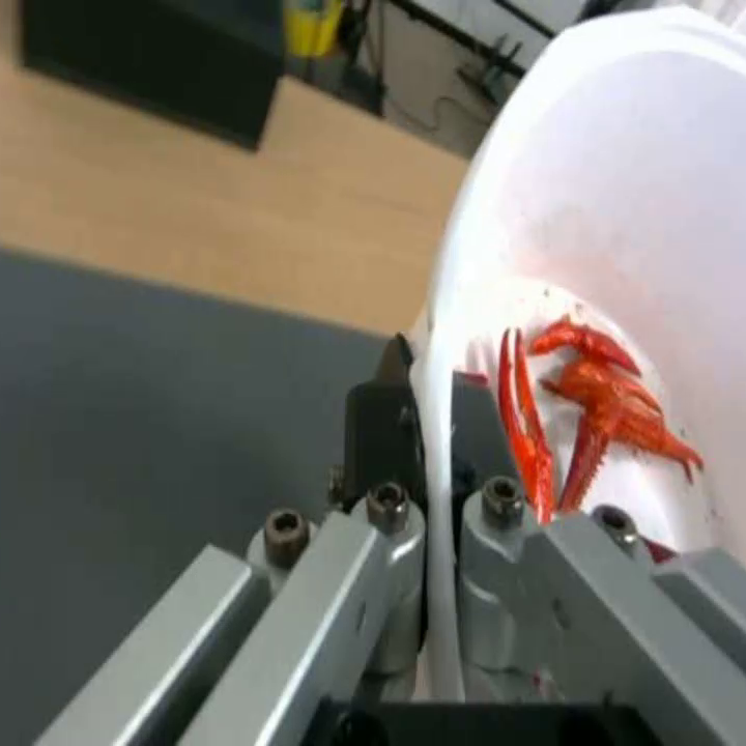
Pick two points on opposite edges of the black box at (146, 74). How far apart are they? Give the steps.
Physical size ~ 19.1 cm
Opposite edges: (49, 74), (280, 74)
Size in pixels = 280 - 49 = 231 px
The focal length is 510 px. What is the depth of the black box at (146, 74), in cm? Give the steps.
Depth = focal length * physical size / size in pixels = 510 * 19.1 / 231 = 42.2 cm
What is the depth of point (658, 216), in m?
0.202
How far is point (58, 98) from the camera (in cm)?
41.6
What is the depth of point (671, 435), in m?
0.221
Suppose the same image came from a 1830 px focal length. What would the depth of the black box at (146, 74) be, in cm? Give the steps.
Depth = focal length * physical size / size in pixels = 1830 * 19.1 / 231 = 151.3 cm
